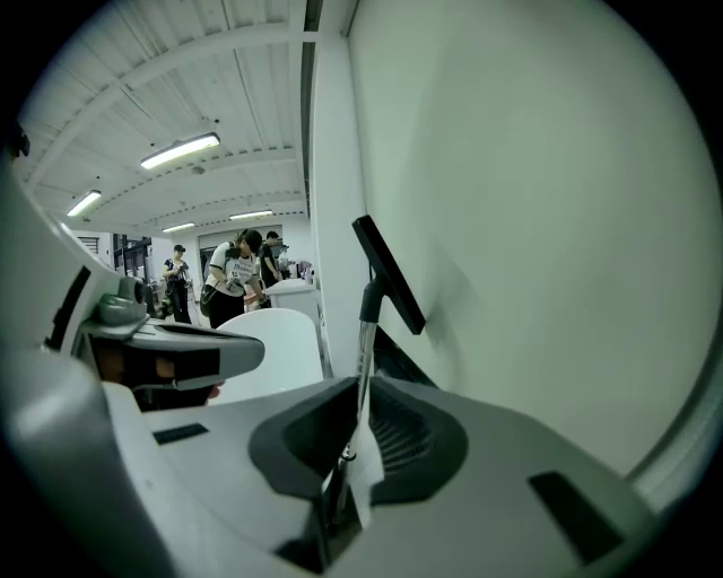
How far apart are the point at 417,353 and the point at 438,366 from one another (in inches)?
3.31

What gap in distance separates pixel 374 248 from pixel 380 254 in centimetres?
1.5

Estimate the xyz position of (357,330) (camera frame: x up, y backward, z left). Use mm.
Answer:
(-178, -736, 21)

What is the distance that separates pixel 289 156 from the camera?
7.531 feet

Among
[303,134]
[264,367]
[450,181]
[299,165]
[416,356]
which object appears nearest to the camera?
[450,181]

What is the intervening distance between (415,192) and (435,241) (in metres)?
0.127

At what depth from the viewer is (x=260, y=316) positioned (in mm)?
1173

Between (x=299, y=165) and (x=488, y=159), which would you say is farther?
(x=299, y=165)

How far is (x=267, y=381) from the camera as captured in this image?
3.163 ft

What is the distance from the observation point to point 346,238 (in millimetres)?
675

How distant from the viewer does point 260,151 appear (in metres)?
2.139

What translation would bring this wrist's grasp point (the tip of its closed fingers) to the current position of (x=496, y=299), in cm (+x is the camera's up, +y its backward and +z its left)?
(4.0, -8.2, -18.2)

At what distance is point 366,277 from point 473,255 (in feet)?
1.699

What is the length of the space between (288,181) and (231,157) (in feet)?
5.241

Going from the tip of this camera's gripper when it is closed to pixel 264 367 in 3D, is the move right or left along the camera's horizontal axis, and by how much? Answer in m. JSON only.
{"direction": "left", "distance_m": 0.647}

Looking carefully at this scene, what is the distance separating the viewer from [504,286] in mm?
176

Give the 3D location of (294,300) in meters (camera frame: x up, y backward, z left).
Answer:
(-0.116, -1.704, 0.707)

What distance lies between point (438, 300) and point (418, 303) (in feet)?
0.242

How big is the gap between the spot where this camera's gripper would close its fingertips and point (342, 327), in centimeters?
63.0

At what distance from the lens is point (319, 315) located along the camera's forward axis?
1742 mm

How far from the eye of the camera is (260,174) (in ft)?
9.561

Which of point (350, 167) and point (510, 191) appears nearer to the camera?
point (510, 191)

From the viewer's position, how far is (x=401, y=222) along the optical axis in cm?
41.1

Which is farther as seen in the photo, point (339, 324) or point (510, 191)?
point (339, 324)

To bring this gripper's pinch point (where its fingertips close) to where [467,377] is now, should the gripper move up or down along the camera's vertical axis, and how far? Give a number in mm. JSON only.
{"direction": "down", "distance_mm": 93}

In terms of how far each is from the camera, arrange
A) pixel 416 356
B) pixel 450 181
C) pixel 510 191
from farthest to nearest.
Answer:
pixel 416 356, pixel 450 181, pixel 510 191

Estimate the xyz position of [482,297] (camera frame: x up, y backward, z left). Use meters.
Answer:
(-0.011, -0.210, -0.169)
